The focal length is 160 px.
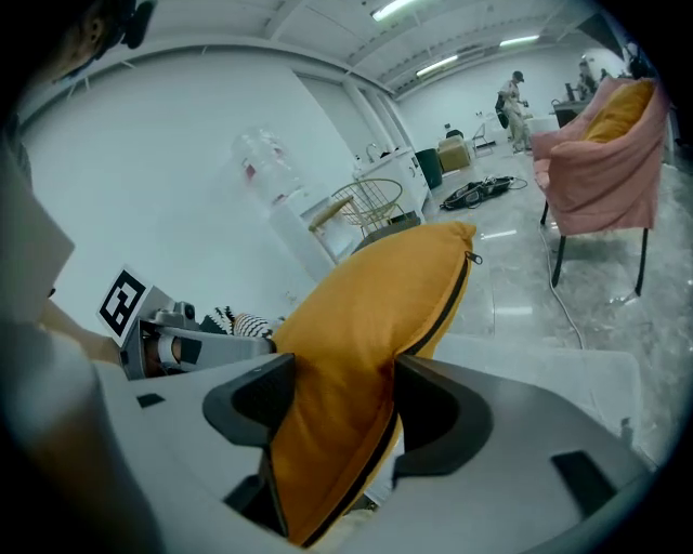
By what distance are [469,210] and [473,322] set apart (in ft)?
4.23

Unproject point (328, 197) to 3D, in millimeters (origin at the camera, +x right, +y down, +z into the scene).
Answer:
(-84, -478, 936)

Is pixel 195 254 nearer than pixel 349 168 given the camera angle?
Yes

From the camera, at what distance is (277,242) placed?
100.4 centimetres

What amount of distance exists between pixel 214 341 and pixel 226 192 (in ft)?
3.49

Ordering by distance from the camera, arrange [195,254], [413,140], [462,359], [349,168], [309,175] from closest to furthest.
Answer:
[462,359], [195,254], [309,175], [349,168], [413,140]

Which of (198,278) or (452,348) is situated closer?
(452,348)

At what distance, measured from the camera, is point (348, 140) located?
1.95 m

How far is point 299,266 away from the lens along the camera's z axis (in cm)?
110.0

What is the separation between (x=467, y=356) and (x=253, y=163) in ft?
4.02

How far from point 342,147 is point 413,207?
1.01 m

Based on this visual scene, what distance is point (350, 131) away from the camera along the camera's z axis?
6.646ft

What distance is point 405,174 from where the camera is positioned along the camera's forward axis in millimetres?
1405

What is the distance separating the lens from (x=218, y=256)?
0.76 meters

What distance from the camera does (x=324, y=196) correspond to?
913mm

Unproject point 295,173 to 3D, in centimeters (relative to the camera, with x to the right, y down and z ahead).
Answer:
(-27.2, -59.0, 83.5)

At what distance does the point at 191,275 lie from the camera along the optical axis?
65.7 centimetres

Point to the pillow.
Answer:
(368, 315)
